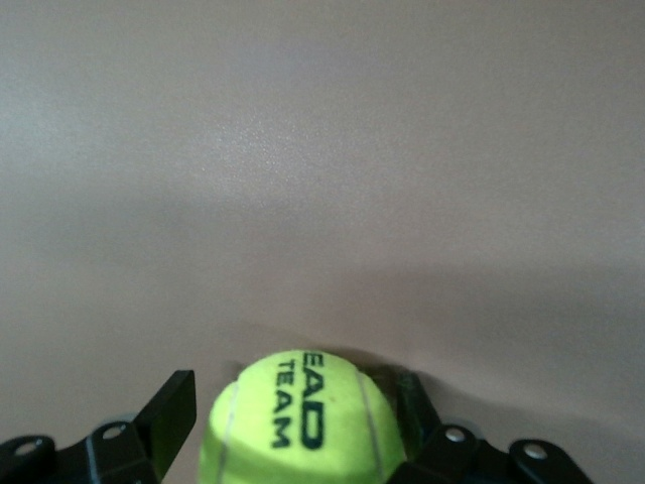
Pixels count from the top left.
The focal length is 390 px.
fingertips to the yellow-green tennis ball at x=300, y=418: 6 centimeters
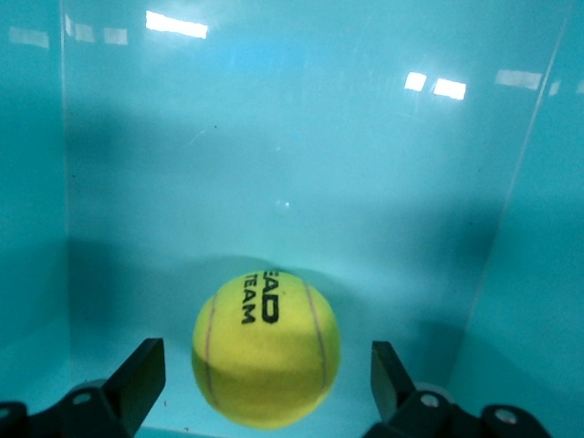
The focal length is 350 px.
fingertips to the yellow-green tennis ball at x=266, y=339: 3 centimeters
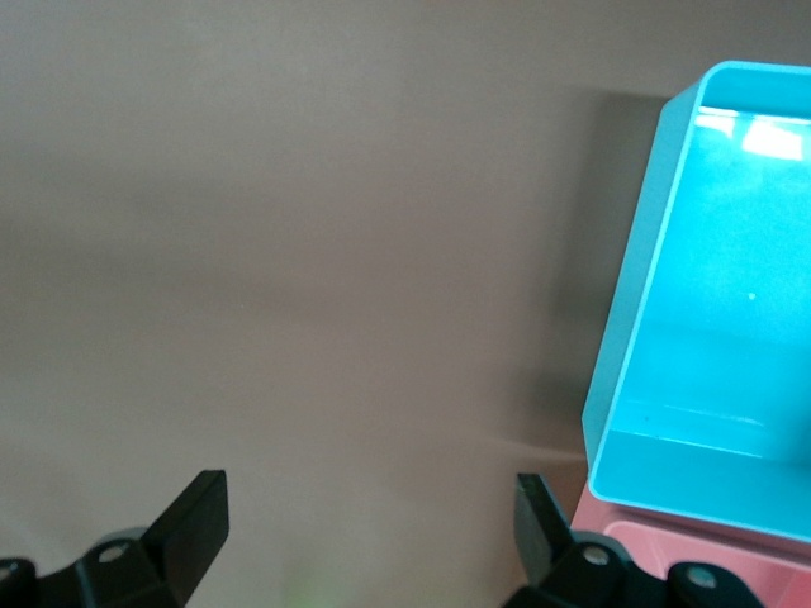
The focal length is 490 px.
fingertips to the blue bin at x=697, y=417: 41 centimeters
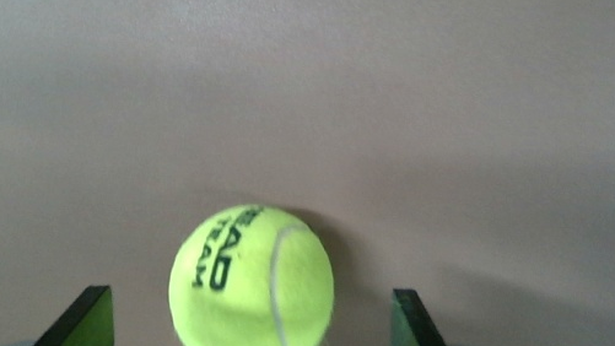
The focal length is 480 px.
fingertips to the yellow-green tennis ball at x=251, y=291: 1 centimeter
